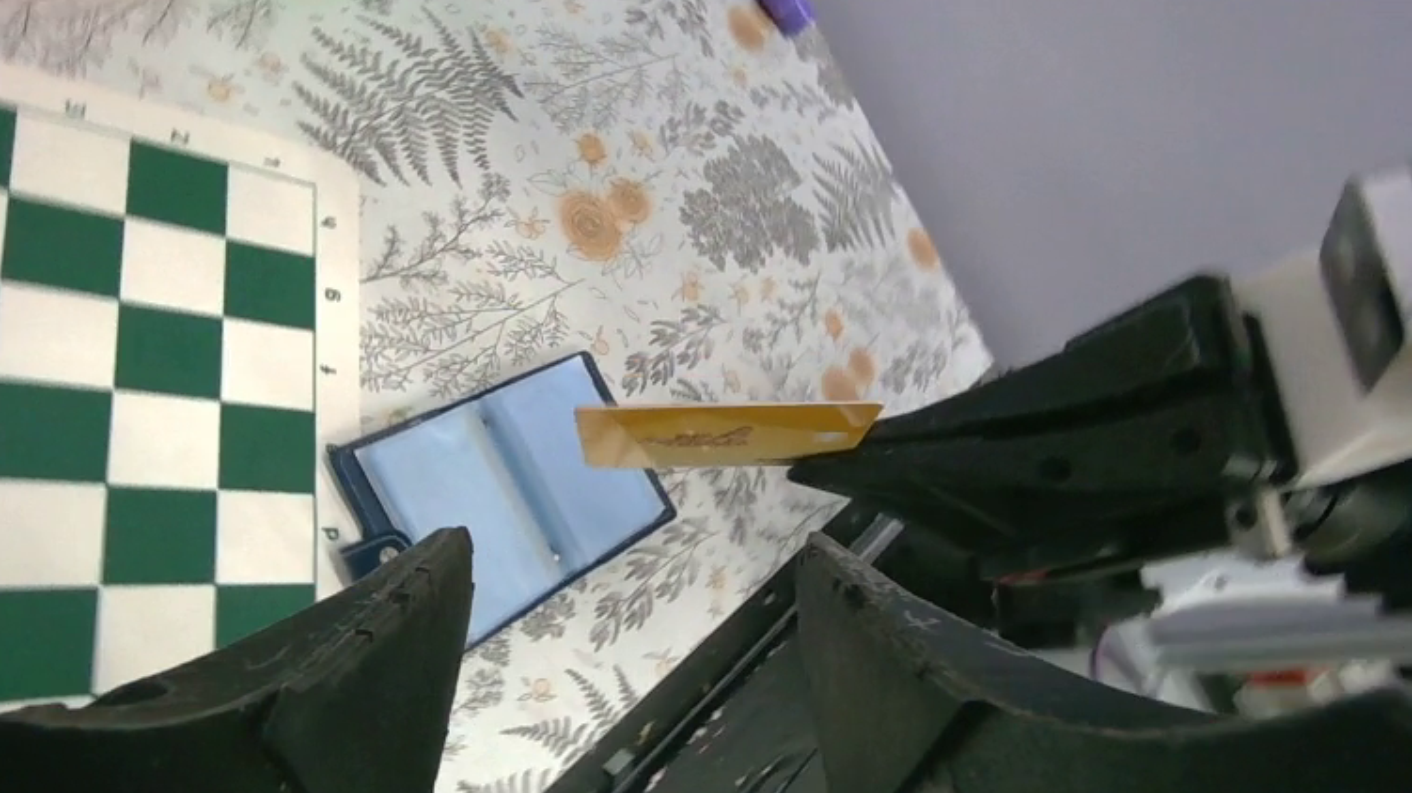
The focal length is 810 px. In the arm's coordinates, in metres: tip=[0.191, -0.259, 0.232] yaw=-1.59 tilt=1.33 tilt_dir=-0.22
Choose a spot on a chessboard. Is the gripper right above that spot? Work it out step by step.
Chessboard: pixel (96, 241)
Where the gripper would land: (282, 665)
Offset right in the picture ≈ -0.096 m
Offset up in the picture ≈ 0.152 m
Picture right, in the arm's axes = (cos(yaw), sin(yaw)) = (cos(-1.59), sin(-1.59)) = (-0.019, -1.000)
Picture up, in the arm's axes = (-sin(yaw), cos(yaw)) = (1.000, -0.019)
Move = offset right × picture right + offset up × picture up = -0.096 × (-0.019, -1.000) + 0.152 × (1.000, -0.019) = (0.154, 0.093) m
Target = tip + move = (0.191, -0.259) + (0.154, 0.093) = (0.345, -0.166) m
Length of the move = √(0.154² + 0.093²) = 0.180 m
Lined up (within 0.02 m)? 0.180 ≥ 0.02, so no
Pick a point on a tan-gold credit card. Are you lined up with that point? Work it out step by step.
Tan-gold credit card: pixel (674, 436)
Where the gripper would land: (282, 665)
Offset right in the picture ≈ 0.054 m
Offset up in the picture ≈ 0.052 m
Picture right, in the arm's axes = (cos(yaw), sin(yaw)) = (cos(-1.59), sin(-1.59)) = (-0.019, -1.000)
Picture up, in the arm's axes = (-sin(yaw), cos(yaw)) = (1.000, -0.019)
Move = offset right × picture right + offset up × picture up = 0.054 × (-0.019, -1.000) + 0.052 × (1.000, -0.019) = (0.051, -0.055) m
Target = tip + move = (0.191, -0.259) + (0.051, -0.055) = (0.242, -0.314) m
Length of the move = √(0.051² + (-0.055)²) = 0.075 m
Lined up (within 0.02 m)? 0.075 ≥ 0.02, so no
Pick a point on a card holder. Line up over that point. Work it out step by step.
Card holder: pixel (474, 466)
Where the gripper would land: (282, 665)
Offset right in the picture ≈ 0.066 m
Offset up in the picture ≈ 0.093 m
Picture right, in the arm's axes = (cos(yaw), sin(yaw)) = (cos(-1.59), sin(-1.59)) = (-0.019, -1.000)
Picture up, in the arm's axes = (-sin(yaw), cos(yaw)) = (1.000, -0.019)
Move = offset right × picture right + offset up × picture up = 0.066 × (-0.019, -1.000) + 0.093 × (1.000, -0.019) = (0.092, -0.068) m
Target = tip + move = (0.191, -0.259) + (0.092, -0.068) = (0.283, -0.327) m
Length of the move = √(0.092² + (-0.068)²) = 0.114 m
Lined up before the move (within 0.02 m)? 0.114 ≥ 0.02, so no
